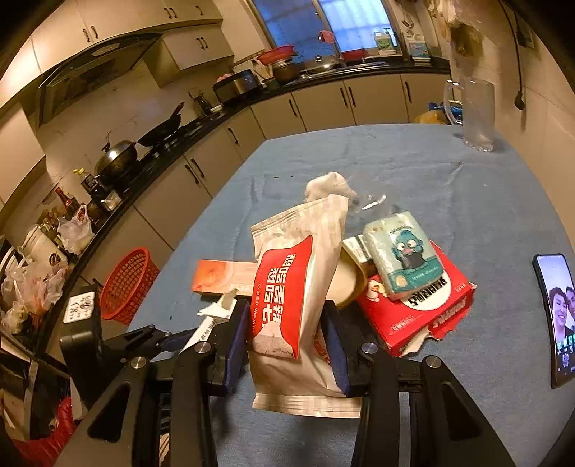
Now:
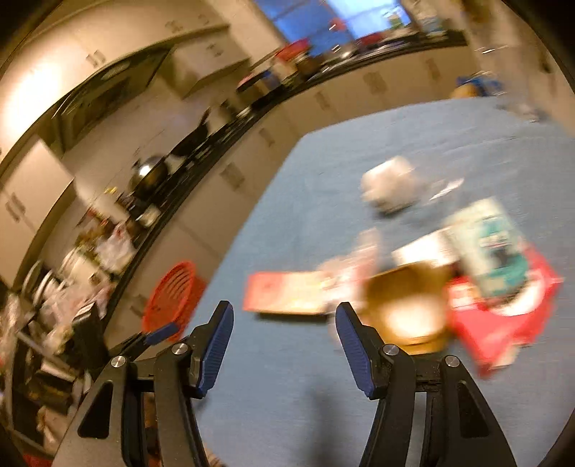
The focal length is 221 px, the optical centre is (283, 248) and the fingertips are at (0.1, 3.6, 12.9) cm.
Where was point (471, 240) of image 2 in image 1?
[383, 244]
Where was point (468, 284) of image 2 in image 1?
[378, 280]
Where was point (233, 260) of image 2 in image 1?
[184, 248]
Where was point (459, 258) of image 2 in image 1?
[370, 257]
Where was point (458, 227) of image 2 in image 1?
[374, 232]
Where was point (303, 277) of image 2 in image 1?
[243, 265]
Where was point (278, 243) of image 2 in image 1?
[226, 236]
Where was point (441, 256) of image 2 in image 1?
[358, 255]
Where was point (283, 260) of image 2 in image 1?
[228, 250]
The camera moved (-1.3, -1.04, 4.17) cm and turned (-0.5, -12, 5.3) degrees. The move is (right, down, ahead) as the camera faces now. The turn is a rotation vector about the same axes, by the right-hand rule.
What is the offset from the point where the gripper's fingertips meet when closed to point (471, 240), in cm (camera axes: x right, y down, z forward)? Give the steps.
In image 1: (383, 244)
Lens distortion: too large to triangulate
Estimated depth ≈ 12.3 cm
Right of the camera ≈ 14.4 cm
Down from the camera ≈ -0.6 cm
From the fingertips = (right, down, depth) - fingertips = (14.4, -0.6, 12.3) - (0.1, 3.6, 12.9) = (14.3, -4.2, -0.6) cm
Between the fingers? no
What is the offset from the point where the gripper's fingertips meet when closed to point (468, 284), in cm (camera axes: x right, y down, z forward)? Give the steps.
In image 1: (378, 280)
Lens distortion: too large to triangulate
Estimated depth ≈ 12.6 cm
Right of the camera ≈ 14.5 cm
Down from the camera ≈ 2.8 cm
From the fingertips = (right, down, depth) - fingertips = (14.5, 2.8, 12.6) - (0.1, 3.6, 12.9) = (14.4, -0.8, -0.3) cm
Between the fingers? no
